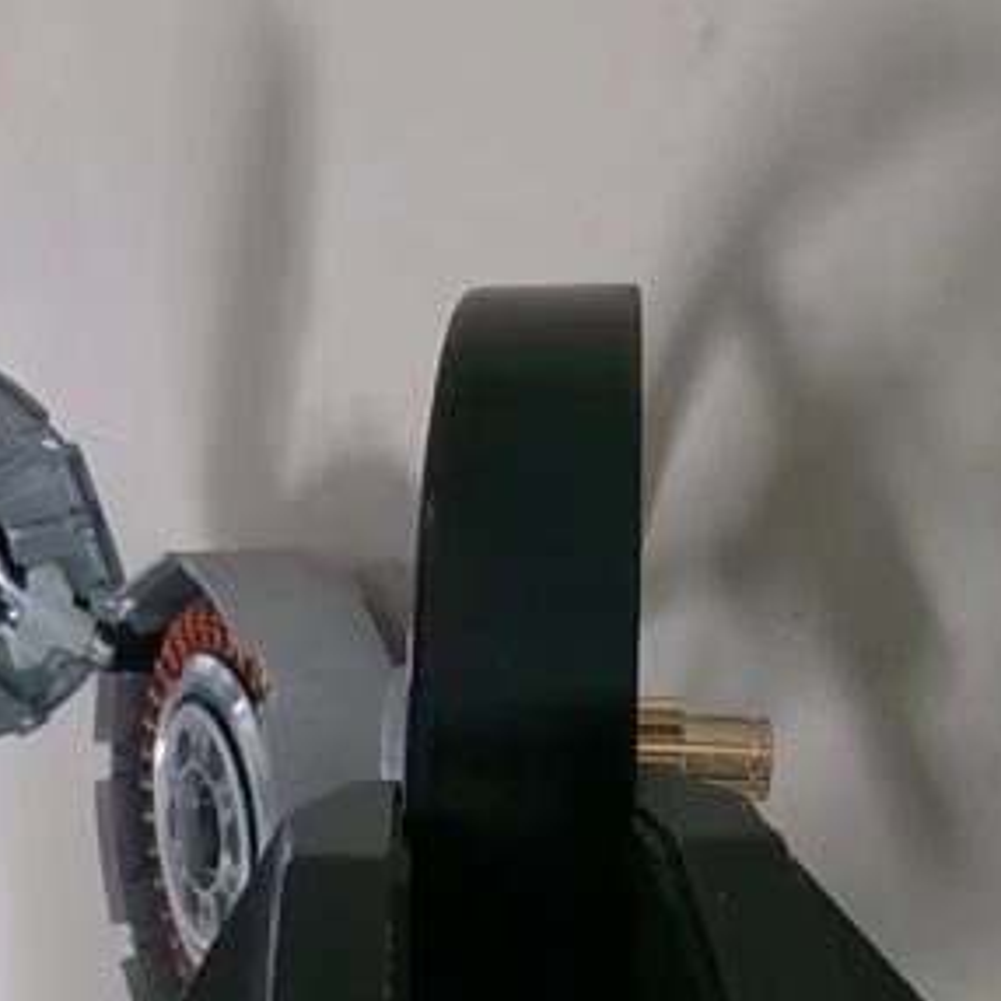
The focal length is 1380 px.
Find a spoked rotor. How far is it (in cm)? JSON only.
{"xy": [526, 845], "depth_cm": 8.6}
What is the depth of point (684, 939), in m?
0.075
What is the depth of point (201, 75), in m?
0.284
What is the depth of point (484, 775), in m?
0.086
